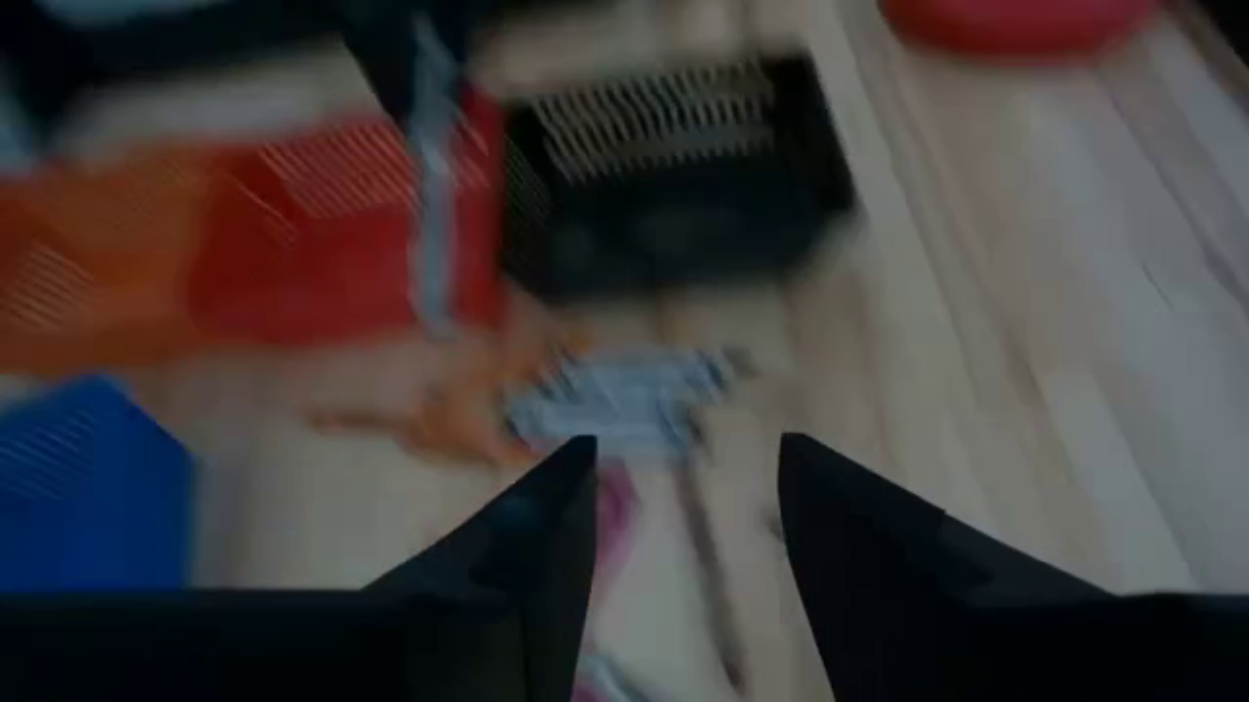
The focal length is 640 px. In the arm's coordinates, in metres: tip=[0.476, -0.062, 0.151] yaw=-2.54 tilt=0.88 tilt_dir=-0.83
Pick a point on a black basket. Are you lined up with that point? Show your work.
Black basket: at (672, 166)
Spot straight below the gripper: (722, 594)
Gap right in the picture ≈ -0.013 m
Gap up in the picture ≈ 0.218 m
Picture right, in the arm's axes = (cos(yaw), sin(yaw)) = (cos(-2.54), sin(-2.54)) = (-0.824, -0.566)
Picture up, in the arm's axes = (-sin(yaw), cos(yaw)) = (0.566, -0.824)
Move = gap right × picture right + gap up × picture up = -0.013 × (-0.824, -0.566) + 0.218 × (0.566, -0.824) = (0.134, -0.172) m
Target = tip + move = (0.476, -0.062) + (0.134, -0.172) = (0.610, -0.234) m
Distance to move = √(0.134² + (-0.172)²) = 0.218 m
Lined up (within 0.02 m)? 0.218 ≥ 0.02, so no
